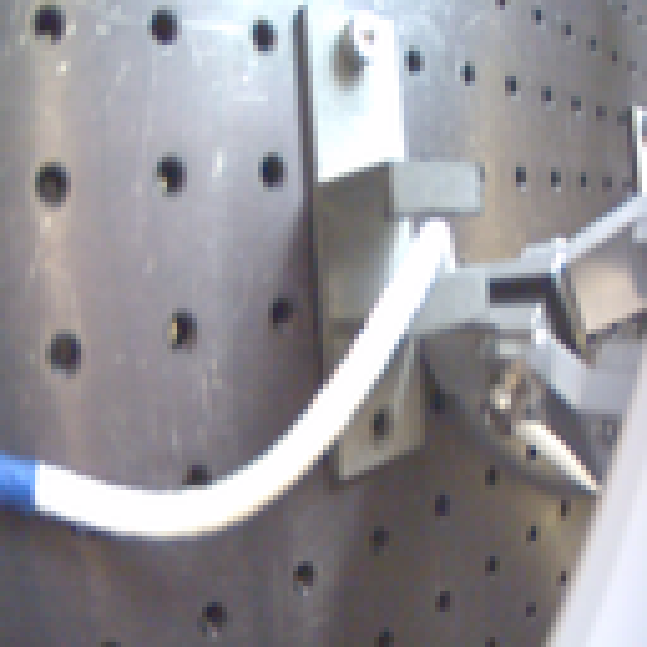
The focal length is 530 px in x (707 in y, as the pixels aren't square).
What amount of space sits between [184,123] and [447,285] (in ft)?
0.206

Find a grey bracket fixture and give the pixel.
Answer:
[366,154]

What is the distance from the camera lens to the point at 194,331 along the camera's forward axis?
0.105 metres

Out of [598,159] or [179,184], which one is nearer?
[179,184]

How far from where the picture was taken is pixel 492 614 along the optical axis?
165 millimetres

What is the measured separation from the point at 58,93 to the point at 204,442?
0.059 m

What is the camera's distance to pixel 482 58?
0.157 m

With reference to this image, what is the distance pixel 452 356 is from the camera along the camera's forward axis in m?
0.126

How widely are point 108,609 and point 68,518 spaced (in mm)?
19

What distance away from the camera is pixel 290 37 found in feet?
0.379

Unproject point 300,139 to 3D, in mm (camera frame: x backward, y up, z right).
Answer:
(-118, 32, -6)

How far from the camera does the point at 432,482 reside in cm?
14.5

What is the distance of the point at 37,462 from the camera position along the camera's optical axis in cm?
8.3

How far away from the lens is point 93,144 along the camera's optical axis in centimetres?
9.1

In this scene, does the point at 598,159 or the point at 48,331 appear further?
the point at 598,159

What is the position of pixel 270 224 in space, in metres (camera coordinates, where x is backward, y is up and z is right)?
(-0.114, 0.017, -0.012)

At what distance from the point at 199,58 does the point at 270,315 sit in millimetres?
47

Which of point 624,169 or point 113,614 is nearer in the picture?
point 113,614
